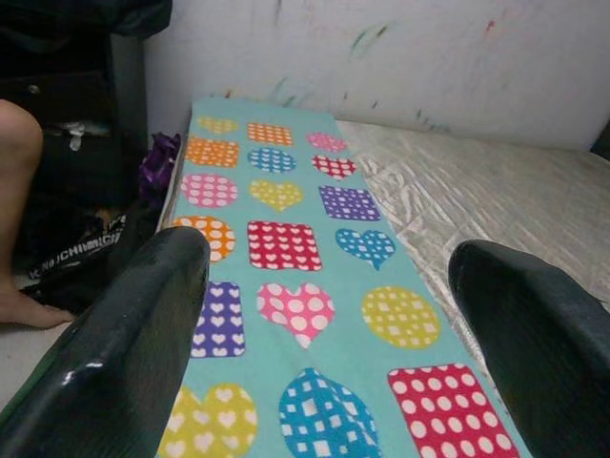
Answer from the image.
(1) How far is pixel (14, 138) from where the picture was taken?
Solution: 714 mm
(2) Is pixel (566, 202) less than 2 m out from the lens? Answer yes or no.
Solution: Yes
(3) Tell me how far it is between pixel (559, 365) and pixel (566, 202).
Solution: 1362 mm
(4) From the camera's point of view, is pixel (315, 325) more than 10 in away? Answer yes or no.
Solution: Yes
